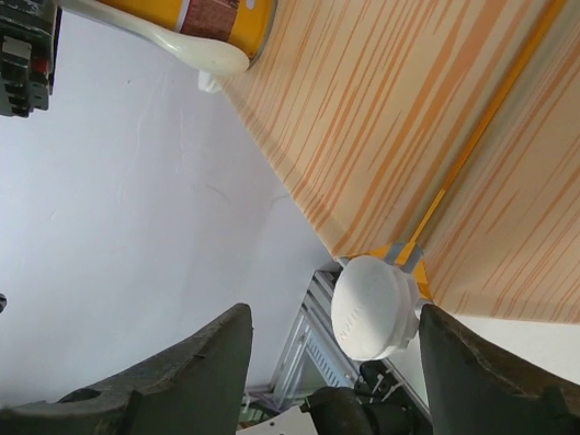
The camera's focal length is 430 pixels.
- If the can at x=240, y=22 is the target, is a rightward correction in the camera view the wrong move?
A. no
B. yes
- B.
- After a vertical cut through the gripper's center, which piece, left or right, should I keep to hold on to the can at x=240, y=22?
A. left
B. right
- A.
